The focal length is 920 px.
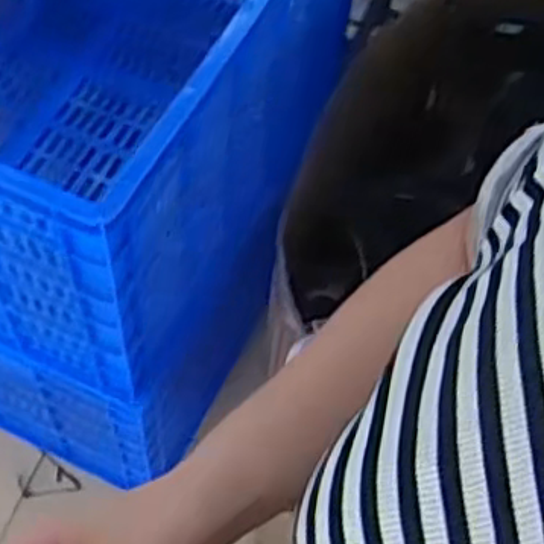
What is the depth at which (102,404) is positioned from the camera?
114.2 cm

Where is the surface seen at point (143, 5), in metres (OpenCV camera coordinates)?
(-0.201, -0.409, 1.460)

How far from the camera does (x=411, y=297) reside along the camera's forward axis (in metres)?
0.489

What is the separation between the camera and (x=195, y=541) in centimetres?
41.1

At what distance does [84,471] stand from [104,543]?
3.498ft

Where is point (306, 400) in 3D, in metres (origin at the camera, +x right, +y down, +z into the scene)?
(0.017, 0.064, 0.453)

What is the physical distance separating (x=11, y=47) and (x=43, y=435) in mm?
584

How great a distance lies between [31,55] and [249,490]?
1108mm

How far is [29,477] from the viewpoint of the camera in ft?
4.769

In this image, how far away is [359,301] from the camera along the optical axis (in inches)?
19.18

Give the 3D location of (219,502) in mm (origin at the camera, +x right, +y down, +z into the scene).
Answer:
(-25, 108, 421)

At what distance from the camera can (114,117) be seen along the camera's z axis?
1295mm

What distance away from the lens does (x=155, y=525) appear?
1.342ft

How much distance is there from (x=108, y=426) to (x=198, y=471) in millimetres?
820

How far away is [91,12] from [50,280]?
0.659 meters

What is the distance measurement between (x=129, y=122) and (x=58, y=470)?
22.15 inches

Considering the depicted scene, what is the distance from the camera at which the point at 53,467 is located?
1.435 m

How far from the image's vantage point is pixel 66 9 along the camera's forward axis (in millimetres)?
1417
